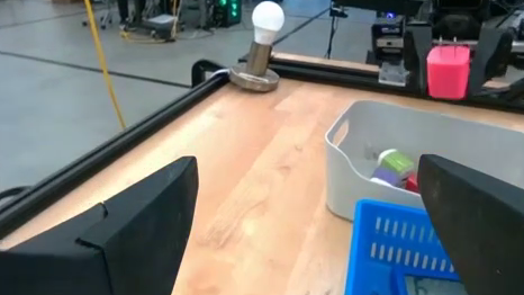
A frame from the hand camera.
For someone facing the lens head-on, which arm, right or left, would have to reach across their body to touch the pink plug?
right

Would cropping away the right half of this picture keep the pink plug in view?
no

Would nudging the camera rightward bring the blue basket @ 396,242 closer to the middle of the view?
yes

